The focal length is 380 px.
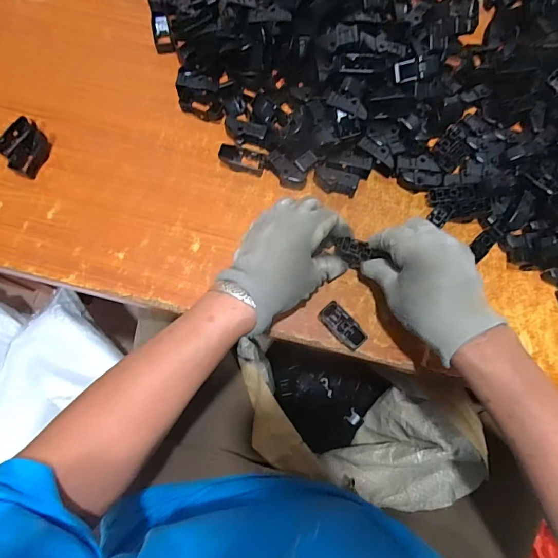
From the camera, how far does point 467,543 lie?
413 millimetres

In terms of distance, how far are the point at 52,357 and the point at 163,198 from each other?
0.526m

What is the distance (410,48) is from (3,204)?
0.490 meters

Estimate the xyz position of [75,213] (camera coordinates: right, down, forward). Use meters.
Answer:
(-0.220, -0.071, 0.414)

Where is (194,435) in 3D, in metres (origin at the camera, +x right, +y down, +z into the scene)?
(-0.094, 0.174, 0.428)

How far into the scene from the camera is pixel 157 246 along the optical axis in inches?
16.04

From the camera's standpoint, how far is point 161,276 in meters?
0.398

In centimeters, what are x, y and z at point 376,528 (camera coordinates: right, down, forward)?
(8.4, 21.4, 32.9)

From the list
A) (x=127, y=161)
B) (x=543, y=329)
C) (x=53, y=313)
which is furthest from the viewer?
(x=53, y=313)

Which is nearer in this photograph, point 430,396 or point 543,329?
point 543,329

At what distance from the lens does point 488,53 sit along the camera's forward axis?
0.476 m

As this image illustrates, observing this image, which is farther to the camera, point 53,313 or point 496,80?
point 53,313

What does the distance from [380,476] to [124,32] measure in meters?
0.655

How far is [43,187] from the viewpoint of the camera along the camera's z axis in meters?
0.424

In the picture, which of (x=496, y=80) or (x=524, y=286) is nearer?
(x=524, y=286)

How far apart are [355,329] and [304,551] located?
7.22 inches

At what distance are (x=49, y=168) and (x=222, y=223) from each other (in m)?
0.206

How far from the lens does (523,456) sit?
27.7 centimetres

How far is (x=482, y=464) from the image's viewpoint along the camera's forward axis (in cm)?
42.4

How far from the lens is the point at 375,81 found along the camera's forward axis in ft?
1.397

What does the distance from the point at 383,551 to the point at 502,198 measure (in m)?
0.357

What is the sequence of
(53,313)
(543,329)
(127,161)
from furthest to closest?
(53,313)
(127,161)
(543,329)

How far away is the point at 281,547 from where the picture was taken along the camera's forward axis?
260 mm
